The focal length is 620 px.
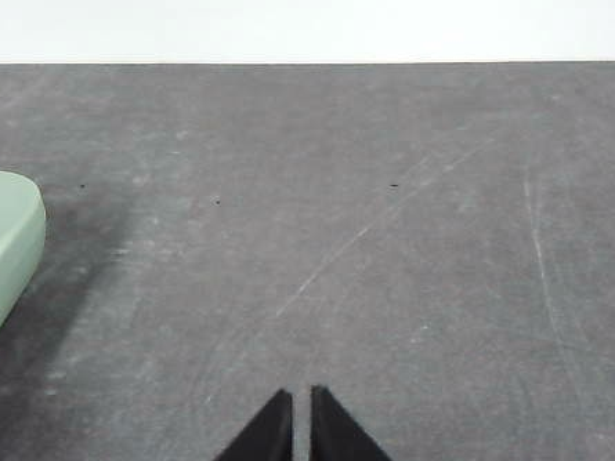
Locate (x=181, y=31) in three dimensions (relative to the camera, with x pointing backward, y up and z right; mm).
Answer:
(-673, 212, -134)

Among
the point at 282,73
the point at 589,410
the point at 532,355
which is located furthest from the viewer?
the point at 282,73

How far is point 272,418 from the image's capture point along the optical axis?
0.10 m

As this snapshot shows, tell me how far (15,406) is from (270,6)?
0.51 meters

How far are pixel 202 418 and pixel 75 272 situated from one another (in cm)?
13.9

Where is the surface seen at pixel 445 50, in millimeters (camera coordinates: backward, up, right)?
(-680, 192, 147)

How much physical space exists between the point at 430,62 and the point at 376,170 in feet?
0.89

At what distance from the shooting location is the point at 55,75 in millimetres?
652

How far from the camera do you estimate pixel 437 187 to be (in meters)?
0.45

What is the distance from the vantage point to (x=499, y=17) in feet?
2.17

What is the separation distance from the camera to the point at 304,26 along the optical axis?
2.199ft

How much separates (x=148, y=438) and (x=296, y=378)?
70 millimetres

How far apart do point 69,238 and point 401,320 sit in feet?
0.69

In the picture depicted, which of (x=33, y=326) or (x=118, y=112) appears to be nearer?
(x=33, y=326)

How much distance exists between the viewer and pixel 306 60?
0.69m

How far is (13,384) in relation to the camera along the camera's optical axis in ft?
0.92

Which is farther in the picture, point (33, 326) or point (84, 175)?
point (84, 175)

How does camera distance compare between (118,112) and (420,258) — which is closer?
(420,258)

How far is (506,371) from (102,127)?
0.40 meters

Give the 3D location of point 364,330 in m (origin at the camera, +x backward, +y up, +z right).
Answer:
(-0.314, -0.051, 0.029)

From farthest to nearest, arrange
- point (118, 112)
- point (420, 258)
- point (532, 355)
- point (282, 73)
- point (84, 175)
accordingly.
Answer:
point (282, 73), point (118, 112), point (84, 175), point (420, 258), point (532, 355)

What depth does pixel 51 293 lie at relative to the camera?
33.8 centimetres

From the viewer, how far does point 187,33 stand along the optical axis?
26.56 inches
